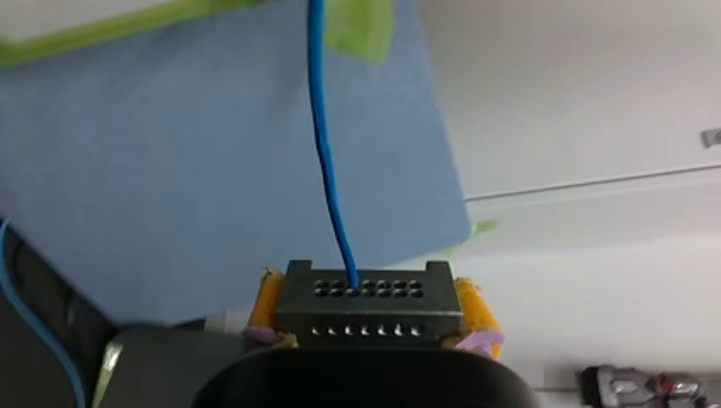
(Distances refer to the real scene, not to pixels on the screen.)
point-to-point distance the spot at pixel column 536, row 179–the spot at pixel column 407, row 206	21 cm.
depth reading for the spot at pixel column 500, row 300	98 cm.
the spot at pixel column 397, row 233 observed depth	83 cm.
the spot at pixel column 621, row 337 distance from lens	91 cm.
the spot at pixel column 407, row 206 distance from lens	79 cm.
